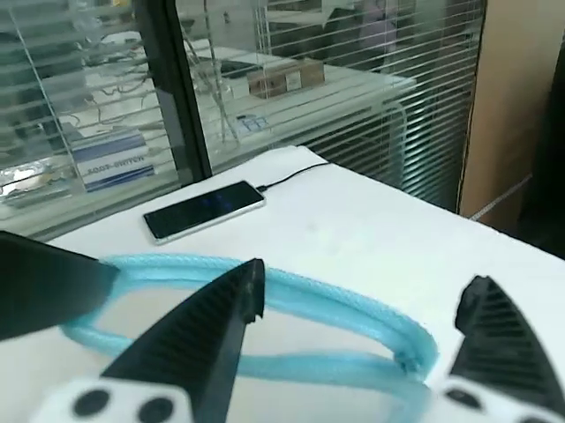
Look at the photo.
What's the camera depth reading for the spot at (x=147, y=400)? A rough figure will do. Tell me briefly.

That's 7 centimeters.

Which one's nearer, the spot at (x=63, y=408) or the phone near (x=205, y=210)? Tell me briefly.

It looks like the spot at (x=63, y=408) is nearer.

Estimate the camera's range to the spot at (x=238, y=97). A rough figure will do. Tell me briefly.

Estimated at 74 centimeters.

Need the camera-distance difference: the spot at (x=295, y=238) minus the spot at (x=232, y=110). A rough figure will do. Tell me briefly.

About -23 centimeters.

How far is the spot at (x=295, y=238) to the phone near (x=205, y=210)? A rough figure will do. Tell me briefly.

15 centimeters

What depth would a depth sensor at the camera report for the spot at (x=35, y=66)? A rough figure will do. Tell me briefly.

Looks like 55 centimeters.

